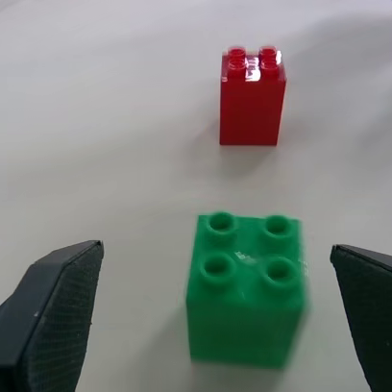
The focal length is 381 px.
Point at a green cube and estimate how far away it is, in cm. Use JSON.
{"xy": [248, 288], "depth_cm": 9.9}
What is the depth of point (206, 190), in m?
0.182
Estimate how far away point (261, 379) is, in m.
0.116
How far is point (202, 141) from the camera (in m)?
0.210
